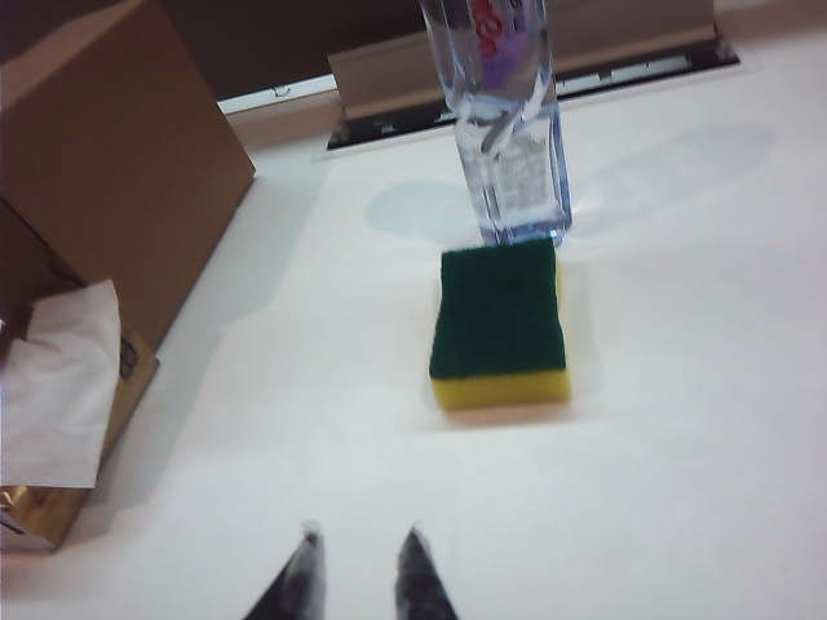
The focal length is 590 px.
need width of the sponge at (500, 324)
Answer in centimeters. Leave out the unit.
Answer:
7
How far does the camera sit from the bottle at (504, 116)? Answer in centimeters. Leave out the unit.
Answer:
32
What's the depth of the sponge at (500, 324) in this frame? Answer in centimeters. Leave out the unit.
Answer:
31
